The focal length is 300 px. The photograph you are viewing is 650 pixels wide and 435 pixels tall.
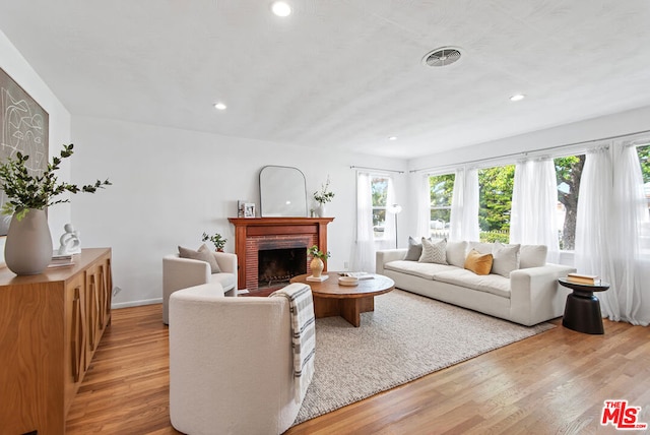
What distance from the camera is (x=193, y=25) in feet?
6.25

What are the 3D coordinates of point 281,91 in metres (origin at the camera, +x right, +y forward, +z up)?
(-0.43, 2.93, 1.24)

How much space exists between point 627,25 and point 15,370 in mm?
4022

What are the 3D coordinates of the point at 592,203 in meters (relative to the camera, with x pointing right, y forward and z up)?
(3.31, 3.66, 0.17)

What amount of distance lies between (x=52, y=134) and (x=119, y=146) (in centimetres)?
85

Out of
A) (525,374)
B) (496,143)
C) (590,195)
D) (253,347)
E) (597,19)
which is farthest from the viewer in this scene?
(496,143)

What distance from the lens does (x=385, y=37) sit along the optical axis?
6.61 feet

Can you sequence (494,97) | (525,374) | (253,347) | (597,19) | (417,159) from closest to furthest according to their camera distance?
1. (253,347)
2. (597,19)
3. (525,374)
4. (494,97)
5. (417,159)

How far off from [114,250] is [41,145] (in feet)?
5.20

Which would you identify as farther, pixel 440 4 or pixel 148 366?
pixel 148 366

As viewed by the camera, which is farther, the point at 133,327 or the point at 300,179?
the point at 300,179

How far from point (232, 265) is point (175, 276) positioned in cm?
67

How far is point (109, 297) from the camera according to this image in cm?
319

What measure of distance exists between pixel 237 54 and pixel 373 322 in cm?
287

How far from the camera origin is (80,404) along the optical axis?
6.16ft

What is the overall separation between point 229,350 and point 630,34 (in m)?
3.20

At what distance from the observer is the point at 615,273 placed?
11.4ft

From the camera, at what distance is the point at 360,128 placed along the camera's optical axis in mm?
4180

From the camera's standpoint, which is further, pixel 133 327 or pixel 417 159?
pixel 417 159

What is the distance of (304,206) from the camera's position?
5.10m

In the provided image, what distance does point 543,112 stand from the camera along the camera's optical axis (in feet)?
11.6

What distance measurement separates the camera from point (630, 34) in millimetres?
1978

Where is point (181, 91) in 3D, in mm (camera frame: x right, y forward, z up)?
(-1426, 2932, 1245)
